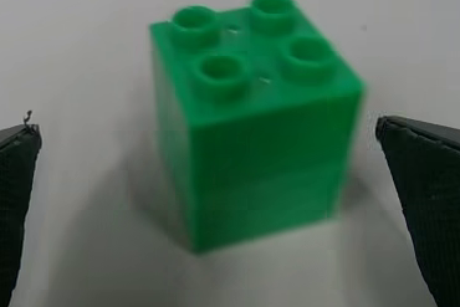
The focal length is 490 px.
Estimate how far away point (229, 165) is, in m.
0.091
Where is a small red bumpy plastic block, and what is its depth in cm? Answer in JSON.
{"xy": [257, 97], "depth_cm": 8.7}
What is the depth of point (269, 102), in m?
0.086
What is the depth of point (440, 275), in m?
0.079
